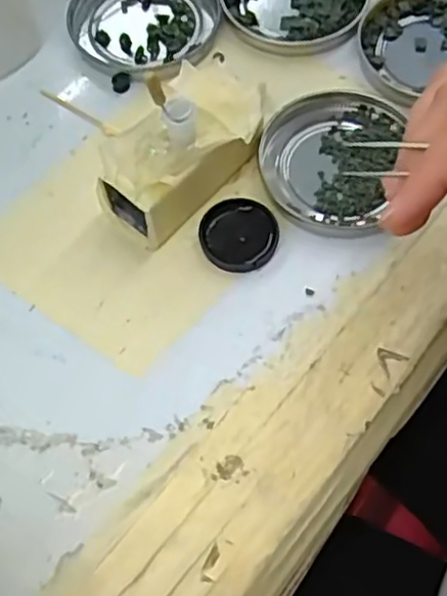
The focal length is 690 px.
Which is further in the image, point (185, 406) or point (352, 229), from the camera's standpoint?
point (352, 229)

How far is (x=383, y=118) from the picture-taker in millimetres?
349

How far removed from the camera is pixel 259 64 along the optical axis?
14.50 inches

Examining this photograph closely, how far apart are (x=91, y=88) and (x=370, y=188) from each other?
0.15 m

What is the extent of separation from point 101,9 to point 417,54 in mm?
173

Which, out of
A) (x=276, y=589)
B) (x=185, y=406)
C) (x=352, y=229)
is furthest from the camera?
(x=352, y=229)

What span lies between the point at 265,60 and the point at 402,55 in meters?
0.07

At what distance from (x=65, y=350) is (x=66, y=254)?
0.05 metres

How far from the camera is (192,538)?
10.27 inches

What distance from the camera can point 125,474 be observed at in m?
0.27

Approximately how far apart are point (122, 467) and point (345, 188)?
0.17 m

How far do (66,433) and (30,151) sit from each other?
0.487 feet

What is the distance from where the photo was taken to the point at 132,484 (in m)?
0.27

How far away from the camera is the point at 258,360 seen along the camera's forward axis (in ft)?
0.97

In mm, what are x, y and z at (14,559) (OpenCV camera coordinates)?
(-81, 101, 261)

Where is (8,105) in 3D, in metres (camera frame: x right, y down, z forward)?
(-0.111, -0.099, 0.365)

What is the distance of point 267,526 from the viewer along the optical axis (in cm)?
26.3

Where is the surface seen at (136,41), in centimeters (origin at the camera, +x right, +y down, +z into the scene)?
(-4.7, -13.7, 38.1)

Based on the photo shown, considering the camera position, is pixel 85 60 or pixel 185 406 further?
pixel 85 60

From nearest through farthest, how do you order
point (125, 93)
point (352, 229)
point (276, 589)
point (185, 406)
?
point (276, 589), point (185, 406), point (352, 229), point (125, 93)

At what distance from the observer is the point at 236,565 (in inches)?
10.06

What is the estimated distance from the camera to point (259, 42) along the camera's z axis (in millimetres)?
373
